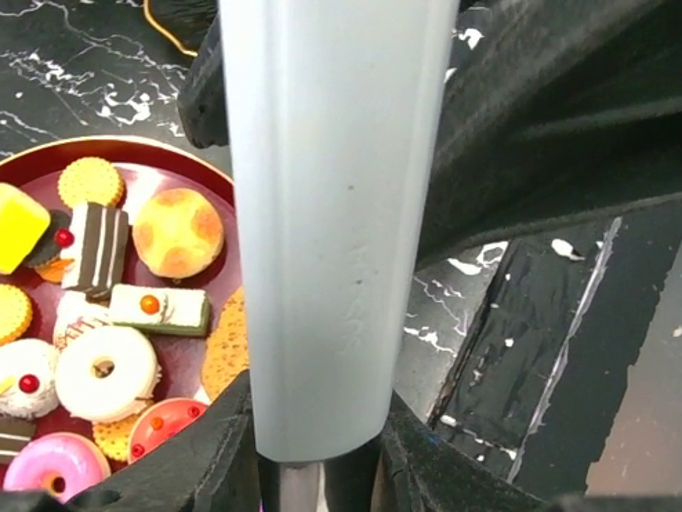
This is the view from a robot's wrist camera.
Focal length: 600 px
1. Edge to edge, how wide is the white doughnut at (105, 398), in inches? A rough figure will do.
3 in
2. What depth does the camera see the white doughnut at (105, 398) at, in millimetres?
398 mm
